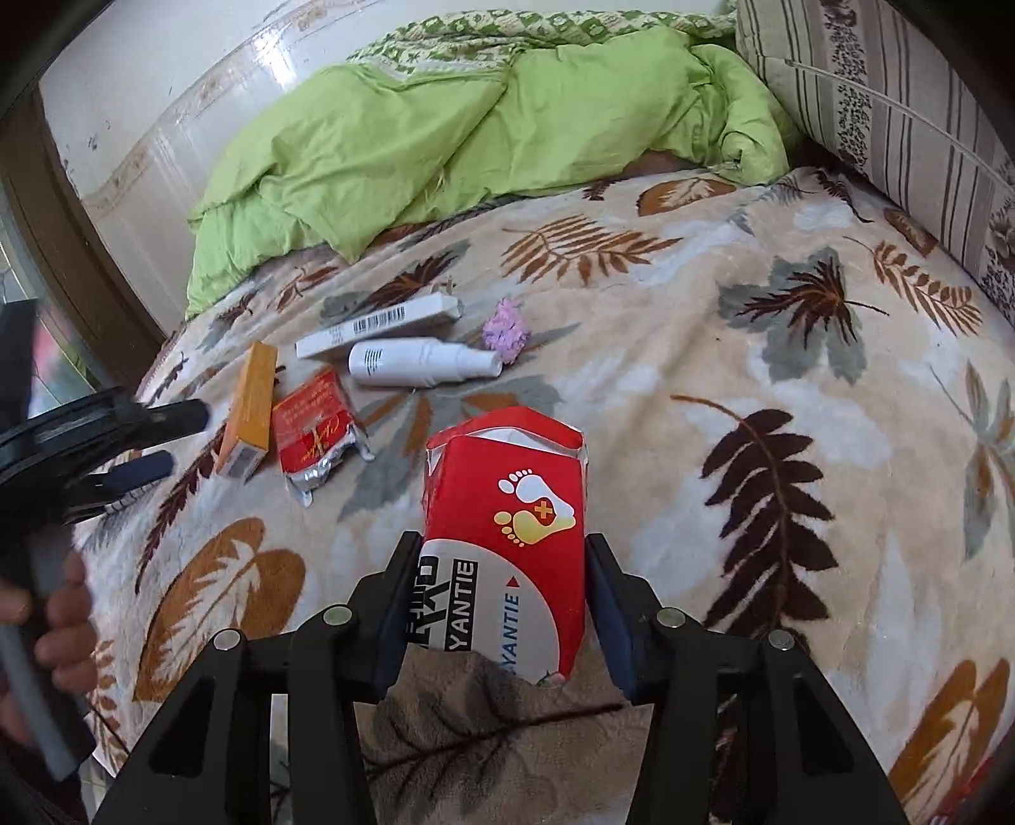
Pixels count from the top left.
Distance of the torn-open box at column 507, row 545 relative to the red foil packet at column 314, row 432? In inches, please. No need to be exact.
6 in
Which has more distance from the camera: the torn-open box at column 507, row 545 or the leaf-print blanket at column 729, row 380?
The leaf-print blanket
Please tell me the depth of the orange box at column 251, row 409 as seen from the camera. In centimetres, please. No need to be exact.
22 cm
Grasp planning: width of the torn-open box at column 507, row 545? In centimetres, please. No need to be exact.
4 cm
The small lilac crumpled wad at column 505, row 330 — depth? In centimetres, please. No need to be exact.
22 cm
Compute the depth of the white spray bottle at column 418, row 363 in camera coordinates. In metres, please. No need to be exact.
0.22 m
